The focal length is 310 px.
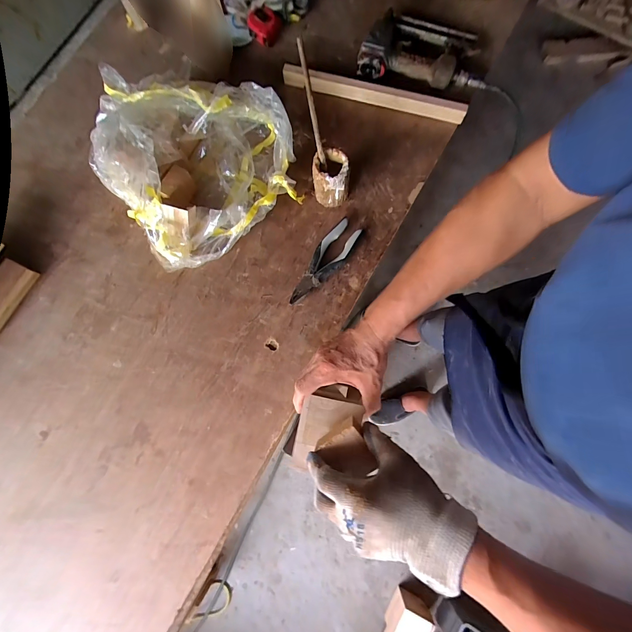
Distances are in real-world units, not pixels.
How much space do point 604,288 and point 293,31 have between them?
2.570 ft

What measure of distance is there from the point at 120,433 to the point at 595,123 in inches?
29.70

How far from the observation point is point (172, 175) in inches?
22.62

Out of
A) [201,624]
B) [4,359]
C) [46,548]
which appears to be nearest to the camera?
[46,548]

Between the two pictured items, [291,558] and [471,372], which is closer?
[471,372]

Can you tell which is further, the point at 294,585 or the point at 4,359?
the point at 294,585

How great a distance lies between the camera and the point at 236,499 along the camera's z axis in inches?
20.70

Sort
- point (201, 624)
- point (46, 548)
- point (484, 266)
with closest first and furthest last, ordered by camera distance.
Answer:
point (484, 266), point (46, 548), point (201, 624)

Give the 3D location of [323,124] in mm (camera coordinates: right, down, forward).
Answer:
(16, -397, 641)

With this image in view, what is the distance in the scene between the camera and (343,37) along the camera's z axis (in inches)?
26.49

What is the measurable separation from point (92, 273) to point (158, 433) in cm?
33.9

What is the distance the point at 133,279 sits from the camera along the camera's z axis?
0.61 m

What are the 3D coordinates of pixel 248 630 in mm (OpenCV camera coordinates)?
(-245, 1149, 1129)

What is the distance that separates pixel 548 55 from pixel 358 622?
2.22 m

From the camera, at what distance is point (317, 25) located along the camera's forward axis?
70.0 centimetres

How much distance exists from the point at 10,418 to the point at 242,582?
1036mm

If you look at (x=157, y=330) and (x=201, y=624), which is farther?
(x=201, y=624)

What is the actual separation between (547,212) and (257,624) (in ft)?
5.08

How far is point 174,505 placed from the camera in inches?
20.84

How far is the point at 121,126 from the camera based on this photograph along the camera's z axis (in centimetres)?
50.2

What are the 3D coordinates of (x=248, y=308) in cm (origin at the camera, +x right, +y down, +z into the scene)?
(-12.9, -1.4, 59.4)

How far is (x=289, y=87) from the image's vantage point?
66.1 cm

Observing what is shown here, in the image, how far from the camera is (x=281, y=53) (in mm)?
691
